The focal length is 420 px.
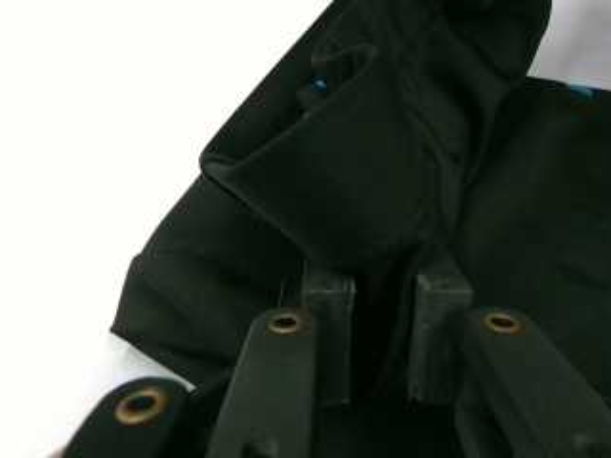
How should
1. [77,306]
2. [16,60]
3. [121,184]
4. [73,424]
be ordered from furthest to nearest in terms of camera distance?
1. [16,60]
2. [121,184]
3. [77,306]
4. [73,424]

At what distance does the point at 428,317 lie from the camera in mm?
80

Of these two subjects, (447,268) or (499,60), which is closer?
(447,268)

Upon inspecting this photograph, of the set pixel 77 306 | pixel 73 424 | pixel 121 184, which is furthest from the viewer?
pixel 121 184

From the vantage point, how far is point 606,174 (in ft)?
0.535

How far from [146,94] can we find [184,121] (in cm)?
3.6

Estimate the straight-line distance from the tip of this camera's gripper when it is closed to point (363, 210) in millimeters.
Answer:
30

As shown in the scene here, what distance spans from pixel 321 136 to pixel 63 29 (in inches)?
11.63

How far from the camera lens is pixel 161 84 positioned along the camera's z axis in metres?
0.246

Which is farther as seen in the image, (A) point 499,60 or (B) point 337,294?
(A) point 499,60

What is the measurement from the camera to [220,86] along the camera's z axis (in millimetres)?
238

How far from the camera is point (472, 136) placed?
0.155 meters

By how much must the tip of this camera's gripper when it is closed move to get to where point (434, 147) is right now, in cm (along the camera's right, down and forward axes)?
(2.7, -3.6, 2.8)

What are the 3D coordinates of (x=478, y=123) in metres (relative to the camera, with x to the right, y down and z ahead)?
(0.065, -0.040, 0.151)

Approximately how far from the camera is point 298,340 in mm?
70

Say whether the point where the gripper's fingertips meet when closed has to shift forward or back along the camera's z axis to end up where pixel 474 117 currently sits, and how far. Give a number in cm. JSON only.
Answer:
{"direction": "forward", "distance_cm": 3.7}

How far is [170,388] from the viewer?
0.064m

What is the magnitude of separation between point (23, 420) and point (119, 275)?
6.1cm

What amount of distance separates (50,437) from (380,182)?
15.2cm

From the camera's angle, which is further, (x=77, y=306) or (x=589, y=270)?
(x=77, y=306)

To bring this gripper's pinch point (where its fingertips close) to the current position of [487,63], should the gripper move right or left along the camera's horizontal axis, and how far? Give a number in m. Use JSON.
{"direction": "right", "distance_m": 0.047}

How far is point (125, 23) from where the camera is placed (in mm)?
285

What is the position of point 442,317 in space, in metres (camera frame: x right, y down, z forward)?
(0.027, 0.018, 0.080)

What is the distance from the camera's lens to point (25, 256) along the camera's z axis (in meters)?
0.196

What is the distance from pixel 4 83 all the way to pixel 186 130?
13.6cm

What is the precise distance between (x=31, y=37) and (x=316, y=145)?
30.6cm

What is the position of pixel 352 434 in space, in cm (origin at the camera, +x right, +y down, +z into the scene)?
(1.4, 6.0, 11.9)
